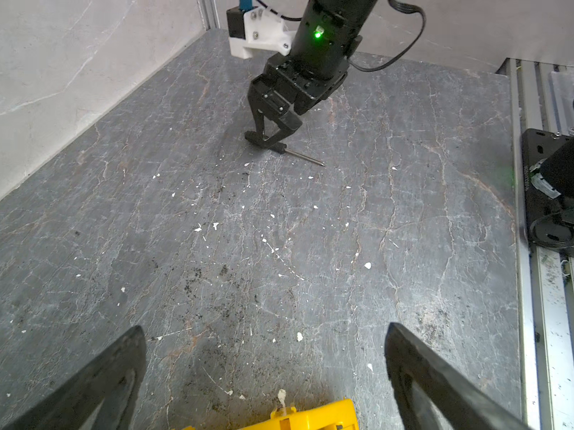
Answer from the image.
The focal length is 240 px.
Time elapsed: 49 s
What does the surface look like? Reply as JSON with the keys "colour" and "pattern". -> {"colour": "dark grey", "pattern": "stone-like with crack-like veins"}
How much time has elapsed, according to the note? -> 49 seconds
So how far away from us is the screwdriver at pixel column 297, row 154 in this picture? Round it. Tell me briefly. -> Looks like 40 centimetres.
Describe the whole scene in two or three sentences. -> A black robot arm with a glowing green light reaches down to a dark tool with a thin metal shaft, which lies on a grey, cracked-looking surface scattered with small white flecks. Part of a bright yellow object shows at the bottom edge, between two blurry dark gripper fingers. Pale panels stand along the back and left, and a metal rail with black equipment on it runs down the right side.
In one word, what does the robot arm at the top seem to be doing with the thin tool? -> Grasping
